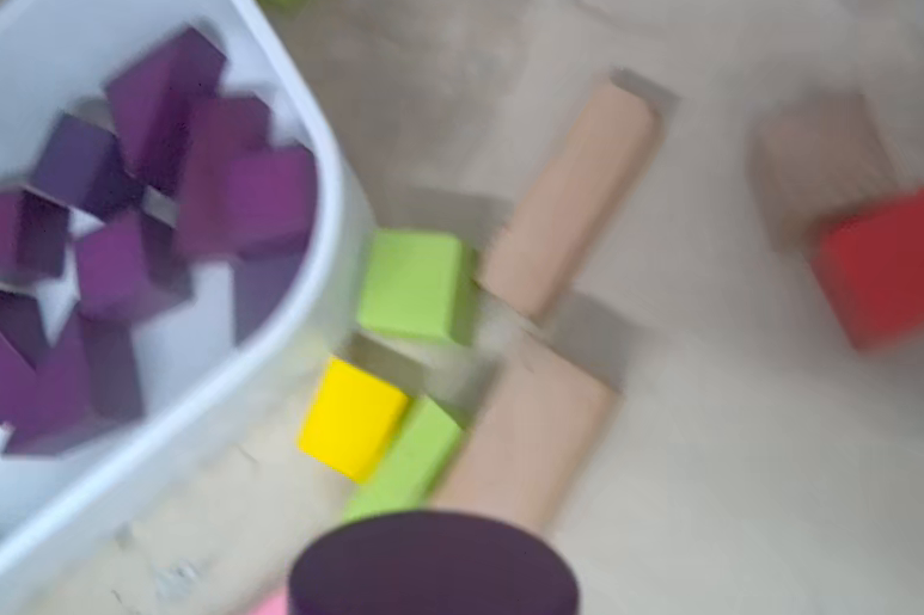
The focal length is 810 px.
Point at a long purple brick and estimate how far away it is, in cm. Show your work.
Position in the image: (154, 90)
Opposite edges: (128, 166), (186, 26)
Size in pixels = sqrt((186 - 128)**2 + (166 - 26)**2) = 152 px
Physical size ~ 5.4 cm
Depth = focal length * physical size / size in pixels = 810 * 5.4 / 152 = 28.8 cm
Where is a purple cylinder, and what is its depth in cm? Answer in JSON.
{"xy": [433, 603], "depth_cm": 7.6}
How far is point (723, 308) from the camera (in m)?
0.250
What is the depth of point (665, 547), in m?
0.238
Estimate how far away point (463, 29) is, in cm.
30.3
